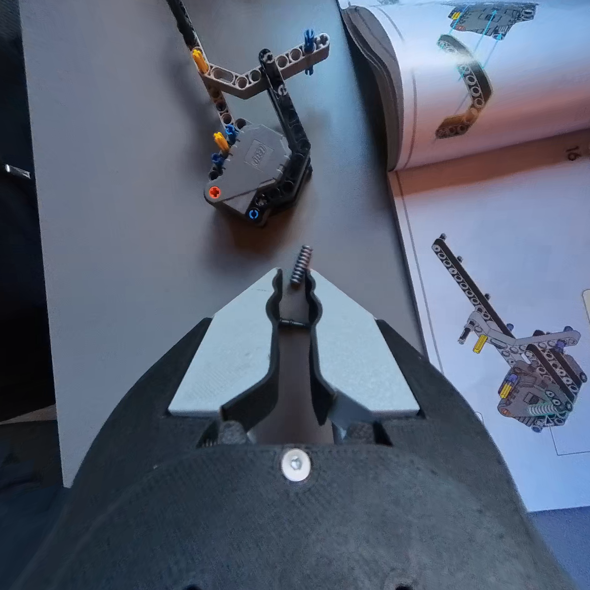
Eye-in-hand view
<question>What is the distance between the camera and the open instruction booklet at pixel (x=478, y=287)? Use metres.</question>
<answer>0.140</answer>
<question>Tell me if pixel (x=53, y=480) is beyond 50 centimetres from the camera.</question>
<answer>No</answer>
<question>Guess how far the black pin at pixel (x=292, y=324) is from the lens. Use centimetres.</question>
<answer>15.1</answer>
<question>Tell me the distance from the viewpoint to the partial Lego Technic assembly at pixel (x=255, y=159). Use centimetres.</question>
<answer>13.1</answer>
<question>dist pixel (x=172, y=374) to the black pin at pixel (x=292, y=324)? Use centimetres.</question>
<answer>8.6</answer>
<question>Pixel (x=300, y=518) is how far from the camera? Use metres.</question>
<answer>0.043</answer>
